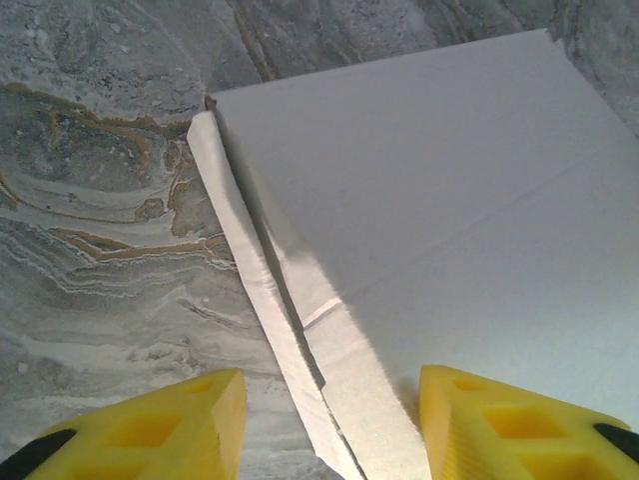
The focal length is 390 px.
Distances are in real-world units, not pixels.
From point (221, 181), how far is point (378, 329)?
0.210ft

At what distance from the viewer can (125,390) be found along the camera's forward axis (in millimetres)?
121

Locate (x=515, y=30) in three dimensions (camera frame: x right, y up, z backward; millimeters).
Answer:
(121, 132, -244)

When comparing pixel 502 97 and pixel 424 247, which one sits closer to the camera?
pixel 424 247

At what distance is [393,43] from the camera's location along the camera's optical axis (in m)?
0.190

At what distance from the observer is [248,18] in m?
0.151

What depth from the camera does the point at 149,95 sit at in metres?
0.131

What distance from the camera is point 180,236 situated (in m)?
0.133

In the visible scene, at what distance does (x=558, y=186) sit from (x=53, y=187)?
0.185m

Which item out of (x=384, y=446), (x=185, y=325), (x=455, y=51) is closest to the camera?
(x=384, y=446)

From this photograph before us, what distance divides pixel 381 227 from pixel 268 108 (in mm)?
51

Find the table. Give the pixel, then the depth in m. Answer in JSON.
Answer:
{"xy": [101, 199], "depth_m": 0.122}

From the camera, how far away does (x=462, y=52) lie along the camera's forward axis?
0.559ft

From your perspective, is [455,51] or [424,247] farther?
[455,51]

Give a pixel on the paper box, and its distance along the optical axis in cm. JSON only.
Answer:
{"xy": [449, 180], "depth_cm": 14.0}

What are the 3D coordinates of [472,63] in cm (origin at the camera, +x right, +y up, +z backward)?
(6.5, 7.7, -17.0)

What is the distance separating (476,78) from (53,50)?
157 mm

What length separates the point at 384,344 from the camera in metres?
0.109

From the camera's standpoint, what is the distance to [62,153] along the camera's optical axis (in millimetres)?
117
